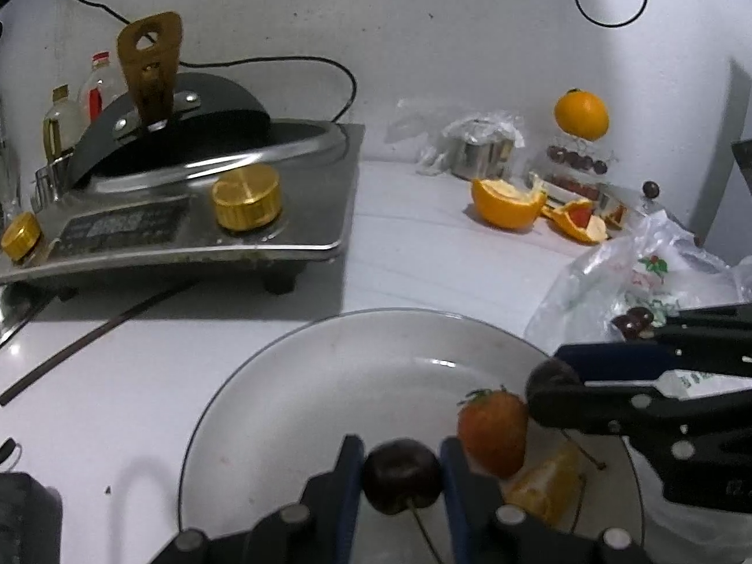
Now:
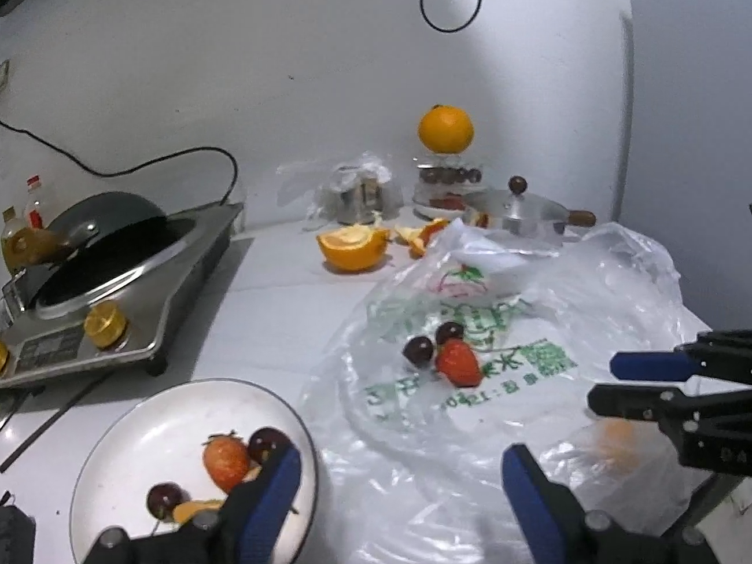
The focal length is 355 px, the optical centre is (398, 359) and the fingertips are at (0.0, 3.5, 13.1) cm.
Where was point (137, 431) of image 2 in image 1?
[285, 372]
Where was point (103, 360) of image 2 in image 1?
[233, 250]
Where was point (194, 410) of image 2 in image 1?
[387, 352]
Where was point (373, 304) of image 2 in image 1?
[579, 272]
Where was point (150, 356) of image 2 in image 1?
[330, 257]
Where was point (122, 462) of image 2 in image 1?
[258, 423]
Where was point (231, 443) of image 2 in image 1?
[518, 405]
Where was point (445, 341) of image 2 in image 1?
[646, 325]
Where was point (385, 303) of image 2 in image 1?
[592, 275]
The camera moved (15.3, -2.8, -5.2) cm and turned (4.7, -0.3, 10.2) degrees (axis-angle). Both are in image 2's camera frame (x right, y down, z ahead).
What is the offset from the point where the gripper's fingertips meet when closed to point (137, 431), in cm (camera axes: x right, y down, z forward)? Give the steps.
Same point in image 1: (285, 372)
Lens distortion: too large to triangulate
Depth by eye ≈ 21.4 cm
Right of the camera ≈ -20.0 cm
Down from the camera ≈ 5.5 cm
From the fingertips = (right, down, depth) - fingertips = (-20.0, 5.5, 21.4) - (0.0, 3.5, 13.1) = (-20.0, 2.0, 8.3) cm
Between the fingers? no
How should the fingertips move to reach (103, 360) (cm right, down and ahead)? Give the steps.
Same point in image 1: (233, 250)
Lens distortion: too large to triangulate
Depth by eye ≈ 22.4 cm
Right of the camera ≈ -25.1 cm
Down from the camera ≈ 0.0 cm
From the fingertips = (right, down, depth) - fingertips = (-25.1, 0.0, 22.4) - (0.0, 3.5, 13.1) = (-25.1, -3.5, 9.3) cm
Between the fingers? no
